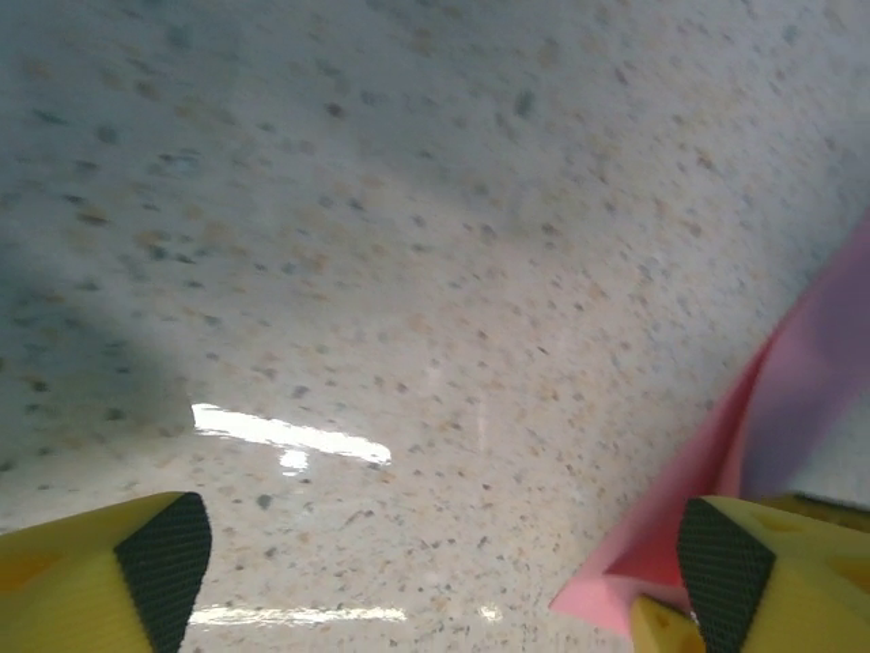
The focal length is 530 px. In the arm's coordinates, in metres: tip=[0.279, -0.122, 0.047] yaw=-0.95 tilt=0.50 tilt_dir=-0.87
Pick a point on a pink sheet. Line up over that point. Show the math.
Pink sheet: pixel (808, 373)
Spot straight below the gripper: (364, 412)
Gap right in the image ≈ 0.190 m
Gap up in the image ≈ -0.041 m, ignoring height (the point only appears above the landing spot because of the viewpoint)
Image right, in the arm's axes = (cos(yaw), sin(yaw)) = (cos(-0.95), sin(-0.95)) = (0.582, -0.813)
Image up, in the arm's axes = (-sin(yaw), cos(yaw)) = (0.813, 0.582)
Move = gap right × image right + gap up × image up = 0.190 × (0.582, -0.813) + (-0.041) × (0.813, 0.582) = (0.077, -0.178) m
Goal = tip + move = (0.279, -0.122) + (0.077, -0.178) = (0.356, -0.300) m
Length of the move = √(0.077² + (-0.178)²) = 0.194 m
Lined up before moving (within 0.02 m)? 0.194 ≥ 0.02, so no
